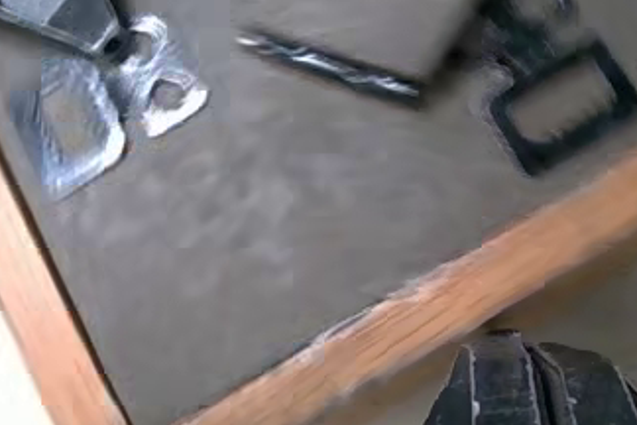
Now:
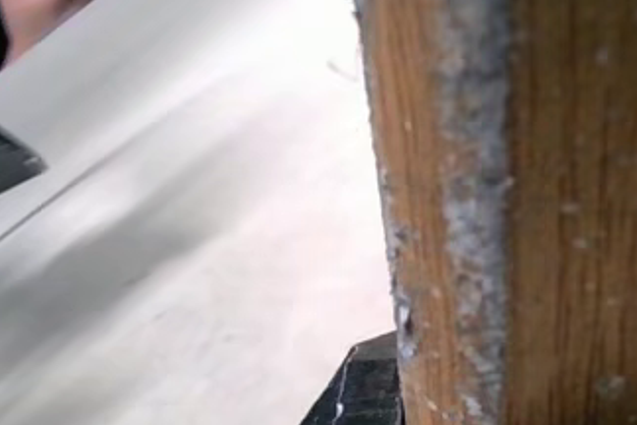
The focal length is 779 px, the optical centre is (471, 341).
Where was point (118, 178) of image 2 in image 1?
out of view
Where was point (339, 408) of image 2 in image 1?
on the gripper
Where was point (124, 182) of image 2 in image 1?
out of view
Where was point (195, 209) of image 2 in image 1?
out of view
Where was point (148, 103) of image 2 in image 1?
out of view
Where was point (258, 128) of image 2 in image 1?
out of view
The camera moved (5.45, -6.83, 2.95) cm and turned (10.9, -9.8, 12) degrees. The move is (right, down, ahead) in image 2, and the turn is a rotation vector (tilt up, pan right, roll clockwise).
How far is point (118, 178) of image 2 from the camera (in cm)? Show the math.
Match in image 1: out of view, so can't triangulate
Depth ≈ 30.5 cm
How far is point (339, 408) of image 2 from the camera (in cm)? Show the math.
Match in image 1: it moves with the camera, so can't triangulate
Depth ≈ 7.8 cm
